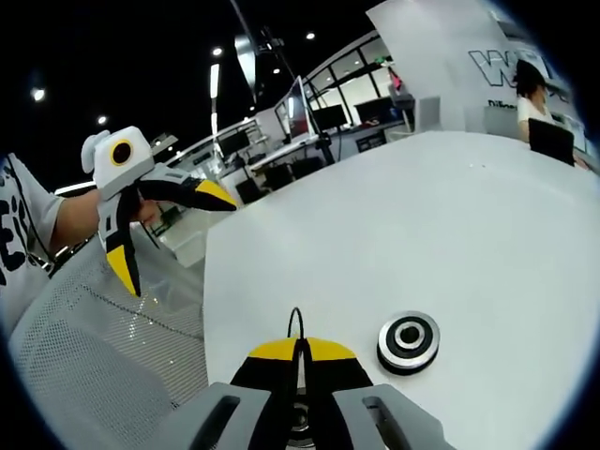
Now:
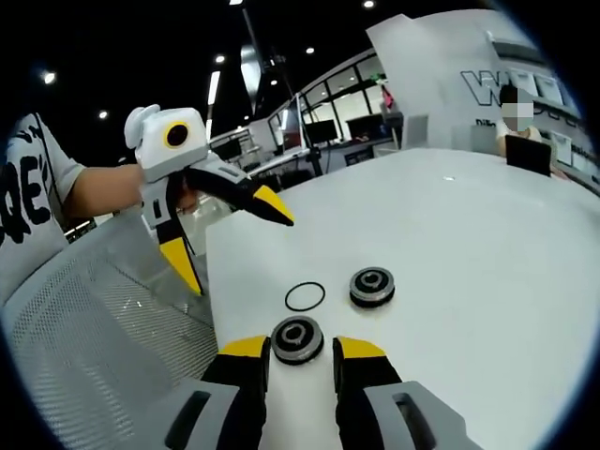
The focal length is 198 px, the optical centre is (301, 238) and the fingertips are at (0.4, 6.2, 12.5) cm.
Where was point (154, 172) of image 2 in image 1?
[107, 190]
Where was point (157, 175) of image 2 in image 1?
[111, 192]
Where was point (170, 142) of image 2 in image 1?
[116, 161]
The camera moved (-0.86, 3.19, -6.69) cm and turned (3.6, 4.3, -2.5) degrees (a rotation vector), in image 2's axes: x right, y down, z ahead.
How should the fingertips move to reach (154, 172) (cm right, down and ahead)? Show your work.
In image 1: (107, 190)
Lens distortion: too large to triangulate
Estimated depth ≈ 14.2 cm
Right of the camera ≈ -14.0 cm
Down from the camera ≈ -6.2 cm
From the fingertips = (right, down, depth) - fingertips = (-14.0, -6.2, 14.2) - (0.4, 6.2, 12.5) = (-14.4, -12.4, 1.7) cm
If I closed now, would that point be between the fingertips? no
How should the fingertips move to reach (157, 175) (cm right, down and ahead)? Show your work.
In image 1: (111, 192)
Lens distortion: too large to triangulate
Estimated depth ≈ 14.9 cm
Right of the camera ≈ -14.0 cm
Down from the camera ≈ -6.1 cm
From the fingertips = (right, down, depth) - fingertips = (-14.0, -6.1, 14.9) - (0.4, 6.2, 12.5) = (-14.4, -12.3, 2.4) cm
If I closed now, would that point be between the fingertips? no
